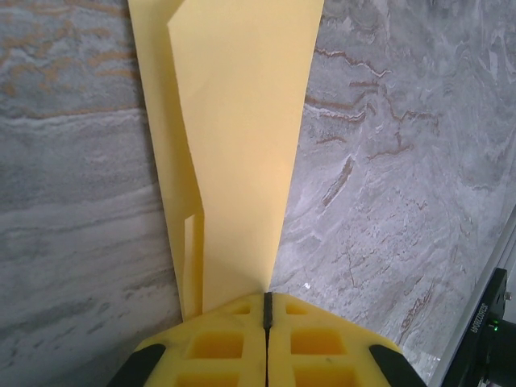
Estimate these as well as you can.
Q: Give the vertical distance between the gripper's pointing direction and the half-folded yellow paper at (234, 121) in the hand-mounted camera view.
(A) 5 cm down (B) 5 cm up
A: B
Q: Report the distance the half-folded yellow paper at (234, 121) lies ahead of the fingertips along the gripper's heading. (in cm)
A: 1 cm.
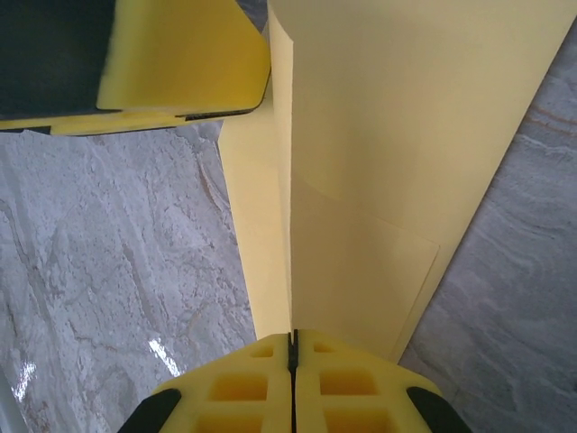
Q: Give the vertical distance between the gripper's pointing direction and the sheet at (387, 135) in the hand-mounted camera view.
(A) 5 cm up (B) 5 cm down
A: A
Q: Report the distance the sheet at (387, 135) lies ahead of the fingertips along the gripper's heading.
(A) 1 cm (B) 3 cm (C) 2 cm
A: B
